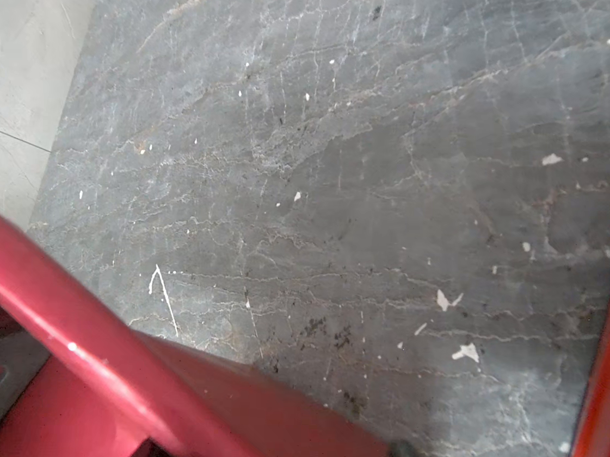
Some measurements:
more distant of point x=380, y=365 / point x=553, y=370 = point x=380, y=365
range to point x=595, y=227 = 16 cm
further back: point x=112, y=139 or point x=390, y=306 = point x=112, y=139
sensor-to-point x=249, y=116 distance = 30 cm
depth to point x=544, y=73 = 19 cm
